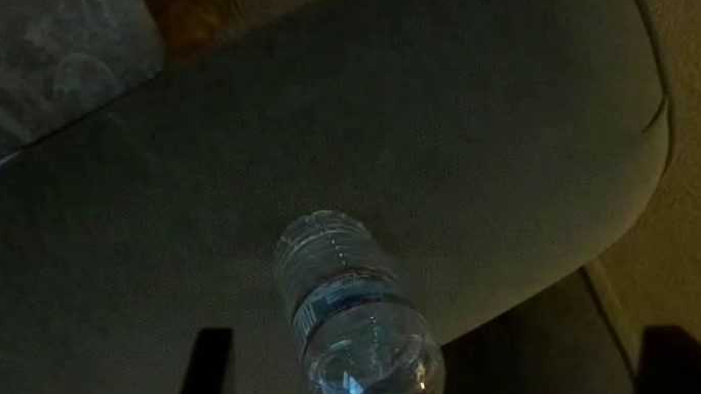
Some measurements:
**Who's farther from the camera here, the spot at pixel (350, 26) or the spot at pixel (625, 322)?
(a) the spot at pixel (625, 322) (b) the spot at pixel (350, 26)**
a

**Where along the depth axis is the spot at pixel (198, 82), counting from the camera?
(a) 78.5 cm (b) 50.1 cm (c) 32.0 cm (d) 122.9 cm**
b

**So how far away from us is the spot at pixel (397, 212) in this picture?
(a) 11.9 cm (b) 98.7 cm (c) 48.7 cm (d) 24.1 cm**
c

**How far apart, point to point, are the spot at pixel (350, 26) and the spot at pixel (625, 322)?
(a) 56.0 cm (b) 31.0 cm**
a

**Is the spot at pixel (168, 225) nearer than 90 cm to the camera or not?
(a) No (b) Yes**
b

